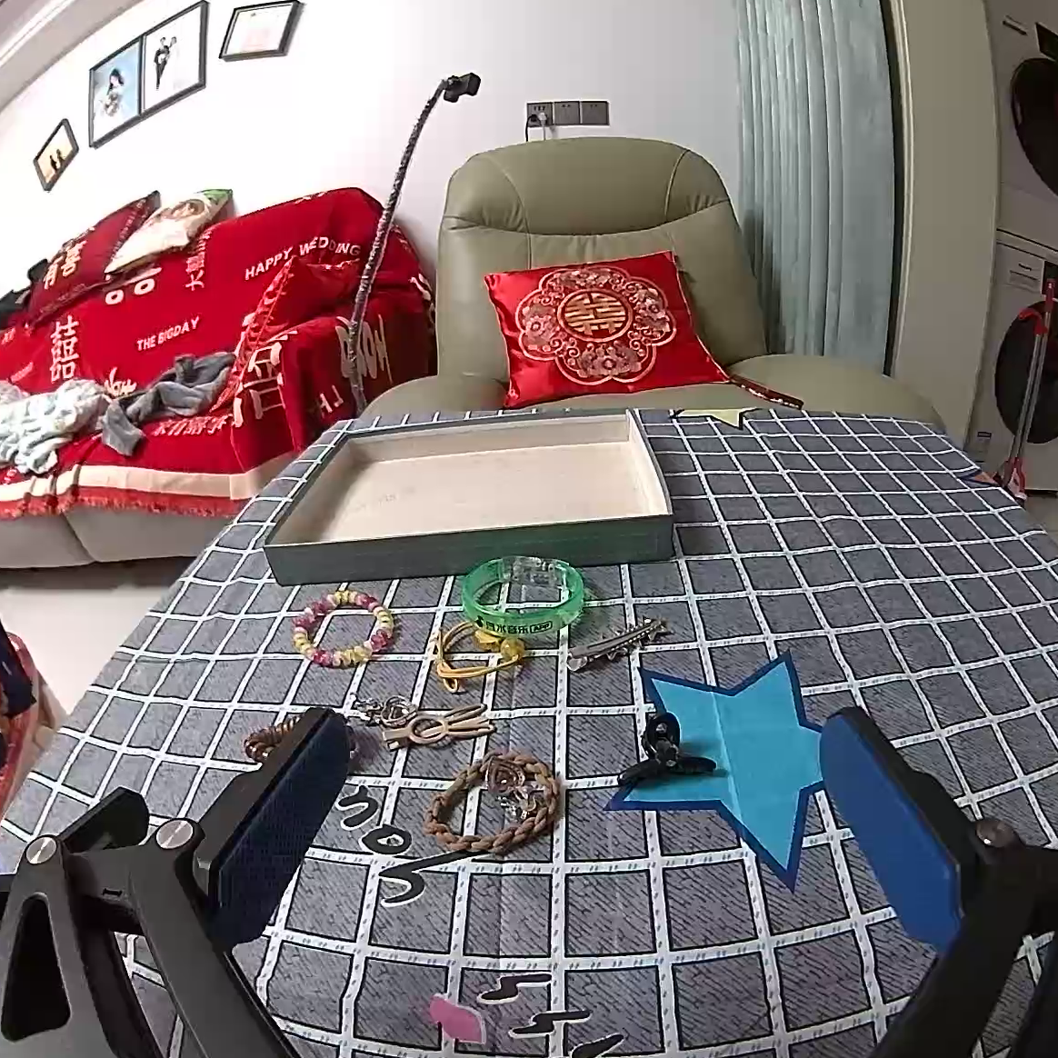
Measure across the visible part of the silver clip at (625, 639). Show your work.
Physical size ≈ 6.1 cm
Edge pixels: (569, 663), (666, 623)
Apparent size = √((666 − 569)² + (663 − 623)²) = 105 px
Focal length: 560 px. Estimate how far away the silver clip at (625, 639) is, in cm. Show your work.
Depth = focal length × physical size ÷ apparent size = 560 × 6.1 ÷ 105 = 32.5 cm
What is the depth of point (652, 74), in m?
1.290
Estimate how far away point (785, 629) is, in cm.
31.6
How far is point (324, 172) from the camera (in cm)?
141.6
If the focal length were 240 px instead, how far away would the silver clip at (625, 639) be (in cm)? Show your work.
Depth = focal length × physical size ÷ apparent size = 240 × 6.1 ÷ 105 = 13.9 cm
